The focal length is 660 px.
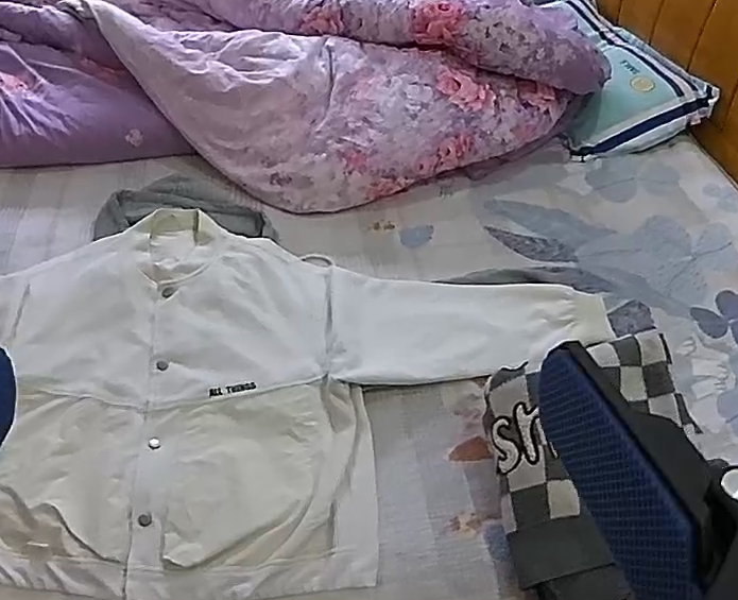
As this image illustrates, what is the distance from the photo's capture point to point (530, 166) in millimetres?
1310

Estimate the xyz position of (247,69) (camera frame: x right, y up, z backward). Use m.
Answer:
(-0.234, 0.448, -1.202)

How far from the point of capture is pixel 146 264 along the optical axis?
977mm

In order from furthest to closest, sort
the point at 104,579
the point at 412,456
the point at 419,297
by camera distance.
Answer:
the point at 419,297 > the point at 412,456 > the point at 104,579

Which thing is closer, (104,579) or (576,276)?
(104,579)

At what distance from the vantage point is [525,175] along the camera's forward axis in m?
1.29

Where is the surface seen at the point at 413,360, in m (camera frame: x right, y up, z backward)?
(0.065, -0.088, -0.938)

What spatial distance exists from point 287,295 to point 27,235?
47.5cm

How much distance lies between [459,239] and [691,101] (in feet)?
2.35

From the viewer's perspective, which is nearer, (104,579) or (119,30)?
(104,579)

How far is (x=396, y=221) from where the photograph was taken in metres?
1.16

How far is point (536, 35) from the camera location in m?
1.18

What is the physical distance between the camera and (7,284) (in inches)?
36.34

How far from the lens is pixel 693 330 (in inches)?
40.32

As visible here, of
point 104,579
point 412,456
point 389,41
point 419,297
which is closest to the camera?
point 104,579

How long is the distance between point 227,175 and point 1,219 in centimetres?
43.1

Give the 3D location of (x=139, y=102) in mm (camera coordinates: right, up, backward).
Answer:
(-456, 387, -1198)

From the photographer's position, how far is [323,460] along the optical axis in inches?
31.71

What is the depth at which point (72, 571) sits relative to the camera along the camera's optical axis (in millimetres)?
649

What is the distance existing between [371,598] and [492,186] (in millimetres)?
826

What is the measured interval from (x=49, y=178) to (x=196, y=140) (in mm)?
302

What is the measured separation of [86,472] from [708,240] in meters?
1.16

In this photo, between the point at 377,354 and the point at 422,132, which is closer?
the point at 377,354
